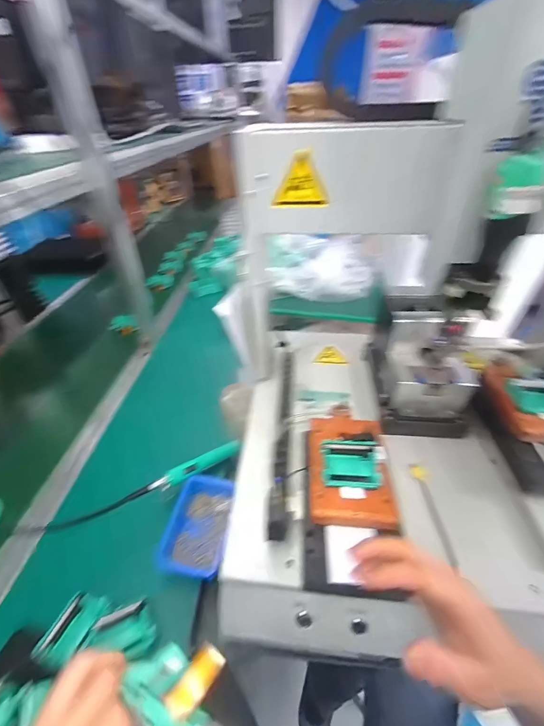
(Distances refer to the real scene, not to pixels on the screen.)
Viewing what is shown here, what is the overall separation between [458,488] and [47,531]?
0.687 metres

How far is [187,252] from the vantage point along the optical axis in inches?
58.95

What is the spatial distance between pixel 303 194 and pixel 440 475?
47.6 centimetres

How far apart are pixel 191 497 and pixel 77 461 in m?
0.285

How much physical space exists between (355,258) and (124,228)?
31.75 inches

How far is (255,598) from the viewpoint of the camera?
40.7 centimetres

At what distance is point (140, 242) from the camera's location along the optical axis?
8.075 feet

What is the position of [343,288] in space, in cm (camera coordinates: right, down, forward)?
(28.1, -29.6, 120.0)

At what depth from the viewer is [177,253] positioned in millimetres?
1513

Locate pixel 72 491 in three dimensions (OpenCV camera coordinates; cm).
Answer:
(-38.9, 24.9, 59.5)

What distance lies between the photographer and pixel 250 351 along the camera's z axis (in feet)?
2.014

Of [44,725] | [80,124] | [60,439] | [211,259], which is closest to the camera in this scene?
[44,725]

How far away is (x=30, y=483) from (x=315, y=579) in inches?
23.94

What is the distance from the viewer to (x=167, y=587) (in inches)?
19.40

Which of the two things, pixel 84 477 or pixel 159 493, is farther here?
pixel 84 477

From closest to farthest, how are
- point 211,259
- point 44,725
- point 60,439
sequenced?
point 44,725 < point 60,439 < point 211,259

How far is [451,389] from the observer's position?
51.0 cm

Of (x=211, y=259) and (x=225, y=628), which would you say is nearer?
(x=225, y=628)

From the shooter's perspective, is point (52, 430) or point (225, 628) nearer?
point (225, 628)

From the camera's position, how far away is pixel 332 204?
1.901ft

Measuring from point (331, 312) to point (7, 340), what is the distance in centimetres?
111.4

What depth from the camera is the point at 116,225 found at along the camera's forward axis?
2.384 feet

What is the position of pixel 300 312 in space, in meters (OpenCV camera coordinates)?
(0.110, -0.198, 1.182)
